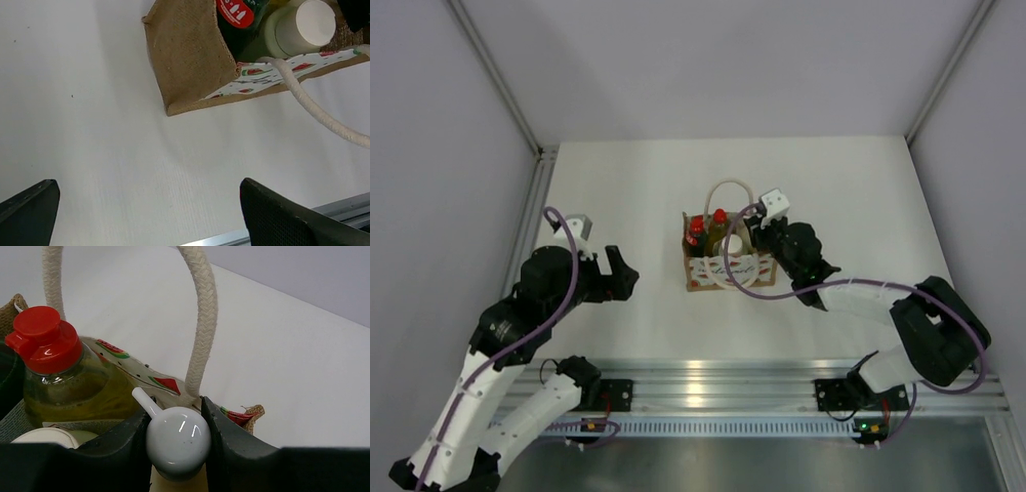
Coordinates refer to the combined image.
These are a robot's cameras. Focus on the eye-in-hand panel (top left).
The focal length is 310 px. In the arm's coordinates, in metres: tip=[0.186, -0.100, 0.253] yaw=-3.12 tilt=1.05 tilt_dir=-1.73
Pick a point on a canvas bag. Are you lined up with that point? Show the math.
Canvas bag: pixel (189, 41)
Going straight down, the gripper lands at: (90, 191)
Error right in the picture: about 0.086 m
Error up in the picture: about 0.152 m
Picture right, in the arm's axes = (cos(yaw), sin(yaw)) = (cos(-3.12), sin(-3.12)) = (-1.000, -0.022)
Picture up, in the arm's axes = (-sin(yaw), cos(yaw)) = (0.022, -1.000)
Move = error right * picture right + error up * picture up = 0.086 * (-1.000, -0.022) + 0.152 * (0.022, -1.000) = (-0.083, -0.154) m
Goal = tip + move = (0.186, -0.100) + (-0.083, -0.154) = (0.103, -0.254) m
Distance to move = sqrt((-0.083)^2 + (-0.154)^2) = 0.175 m
Lined up (within 0.02 m)? 0.175 >= 0.02, so no
